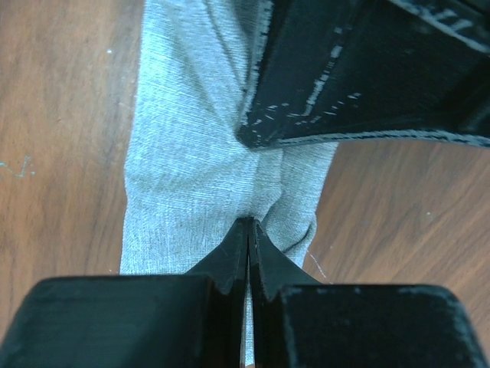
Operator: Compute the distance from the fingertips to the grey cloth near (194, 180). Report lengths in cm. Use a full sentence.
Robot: Measured at the fingertips, my distance to the grey cloth near (194, 180) is 3.5 cm.
